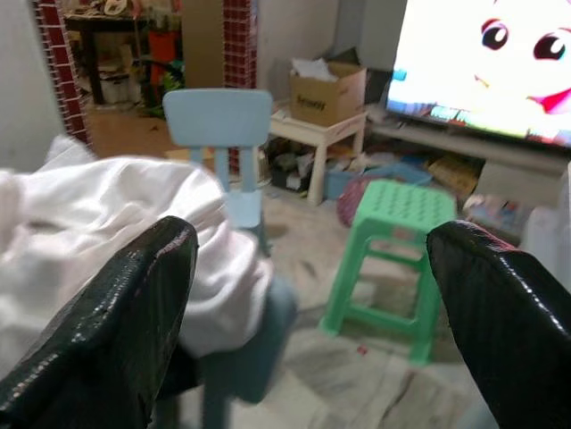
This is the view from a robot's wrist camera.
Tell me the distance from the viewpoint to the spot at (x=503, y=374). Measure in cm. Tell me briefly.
About 7.1 centimetres.
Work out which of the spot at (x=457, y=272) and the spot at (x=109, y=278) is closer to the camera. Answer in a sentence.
The spot at (x=109, y=278) sits closer.
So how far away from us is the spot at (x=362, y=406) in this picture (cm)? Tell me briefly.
About 91.9 centimetres.
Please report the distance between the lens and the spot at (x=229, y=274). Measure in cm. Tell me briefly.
About 33.4 centimetres.
